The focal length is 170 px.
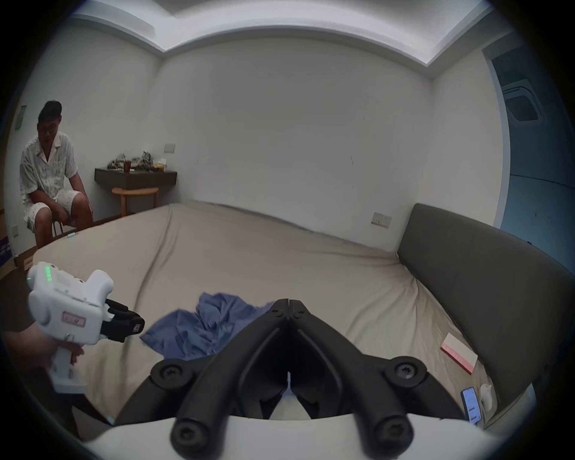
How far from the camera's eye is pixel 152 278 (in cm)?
44.4

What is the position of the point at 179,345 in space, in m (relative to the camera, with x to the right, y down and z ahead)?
(-0.248, 0.265, 0.282)

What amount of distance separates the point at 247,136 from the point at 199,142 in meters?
0.516

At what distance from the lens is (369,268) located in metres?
0.945

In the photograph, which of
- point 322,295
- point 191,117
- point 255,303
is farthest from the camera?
point 191,117

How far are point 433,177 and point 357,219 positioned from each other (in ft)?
2.532

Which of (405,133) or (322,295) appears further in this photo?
(405,133)

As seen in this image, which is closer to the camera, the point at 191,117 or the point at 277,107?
the point at 277,107

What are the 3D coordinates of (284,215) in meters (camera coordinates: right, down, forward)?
(-0.023, -0.125, 1.434)

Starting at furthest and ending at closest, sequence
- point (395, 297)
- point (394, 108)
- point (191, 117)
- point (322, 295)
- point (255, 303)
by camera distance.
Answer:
point (191, 117), point (394, 108), point (395, 297), point (322, 295), point (255, 303)

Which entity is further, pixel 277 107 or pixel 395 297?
pixel 277 107

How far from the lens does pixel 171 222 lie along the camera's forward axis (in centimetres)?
88.7

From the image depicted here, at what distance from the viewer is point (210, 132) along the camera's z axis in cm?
131.3

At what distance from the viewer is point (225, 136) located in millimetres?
1311

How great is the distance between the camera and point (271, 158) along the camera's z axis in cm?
131.7

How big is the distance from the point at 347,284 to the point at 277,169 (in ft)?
3.374

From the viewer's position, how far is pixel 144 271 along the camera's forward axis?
45.6cm

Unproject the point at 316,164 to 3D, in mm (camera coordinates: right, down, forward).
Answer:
(229, -527, 1279)

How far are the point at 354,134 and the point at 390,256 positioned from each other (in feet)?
3.459

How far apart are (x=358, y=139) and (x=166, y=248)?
4.817ft

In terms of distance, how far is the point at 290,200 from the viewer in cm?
139.0

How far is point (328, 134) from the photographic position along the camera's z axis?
3.931 ft

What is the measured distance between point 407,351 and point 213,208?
1531 millimetres
